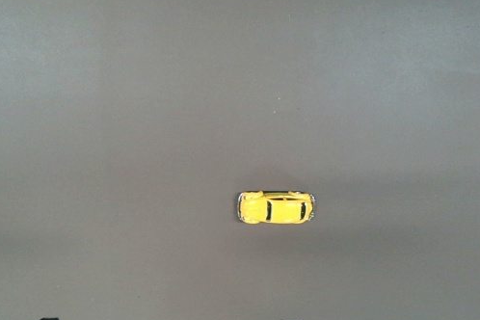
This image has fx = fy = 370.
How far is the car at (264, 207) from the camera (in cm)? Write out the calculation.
True size ~ 11.2 cm
Edges: (237, 207), (314, 207)
Size in the image = 314 - 237 = 77 px
Depth = focal length * true size / size in the image = 370 * 11.2 / 77 = 53.8 cm
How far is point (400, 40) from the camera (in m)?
0.511
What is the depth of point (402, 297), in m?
0.603
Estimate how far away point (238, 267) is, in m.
0.586
